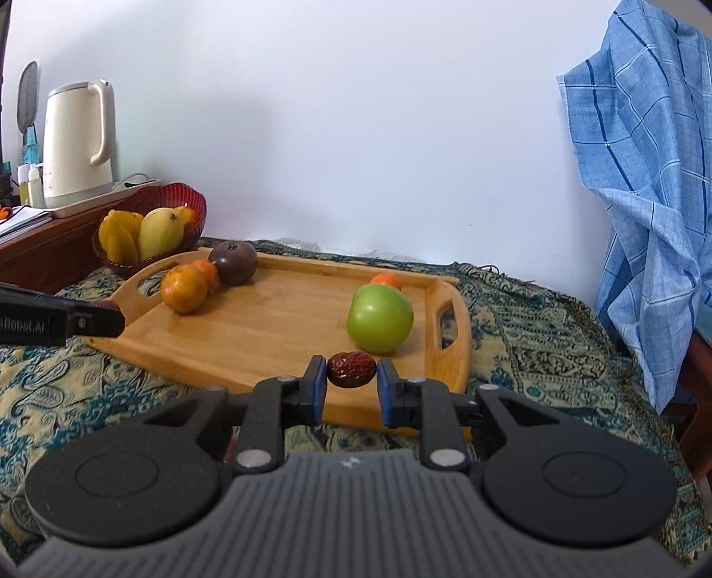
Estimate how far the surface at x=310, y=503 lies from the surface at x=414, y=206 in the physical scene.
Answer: 23.5 inches
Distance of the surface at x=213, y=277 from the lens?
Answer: 13.9 inches
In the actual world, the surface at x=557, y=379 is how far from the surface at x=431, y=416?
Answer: 10.7 inches
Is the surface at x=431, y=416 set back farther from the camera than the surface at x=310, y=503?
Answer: yes
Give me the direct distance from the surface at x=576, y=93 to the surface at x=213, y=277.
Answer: 25.0 inches
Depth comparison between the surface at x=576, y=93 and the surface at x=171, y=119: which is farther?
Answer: the surface at x=171, y=119
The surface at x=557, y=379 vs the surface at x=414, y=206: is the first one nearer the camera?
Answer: yes
